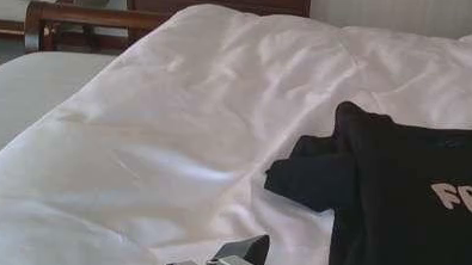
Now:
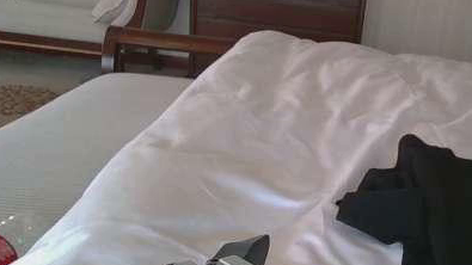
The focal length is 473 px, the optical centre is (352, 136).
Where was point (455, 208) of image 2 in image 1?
[390, 172]
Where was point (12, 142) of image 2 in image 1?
out of view
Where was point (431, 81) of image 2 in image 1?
[376, 52]
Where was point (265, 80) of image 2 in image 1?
[200, 53]
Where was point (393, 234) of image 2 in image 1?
[325, 201]
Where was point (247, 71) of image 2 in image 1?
[181, 43]
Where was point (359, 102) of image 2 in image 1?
[298, 72]
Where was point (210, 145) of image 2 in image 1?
[132, 118]
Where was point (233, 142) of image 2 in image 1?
[158, 115]
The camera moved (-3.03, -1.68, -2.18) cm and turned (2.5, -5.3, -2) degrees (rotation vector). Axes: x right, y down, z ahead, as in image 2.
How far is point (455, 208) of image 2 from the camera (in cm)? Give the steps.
In image 1: (390, 172)
Lens distortion: small
Without the rotation = (390, 172) rotated by (-2.5, 5.3, 2) degrees = (433, 195)
Parallax in x = 433 − 455 = -22 px
Pixels from centre = 433 − 352 = 81 px
Depth = (focal length × move right − pixels from centre × move ahead) ÷ parallax = (473 × (-3.03) − 81 × (-2.18)) ÷ (-22) = (-1433.19 − (-176.58)) ÷ (-22) = -1256.61 ÷ (-22) = 57.1 cm
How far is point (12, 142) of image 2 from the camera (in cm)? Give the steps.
In image 1: out of view, so can't triangulate
Depth ≈ 101.1 cm
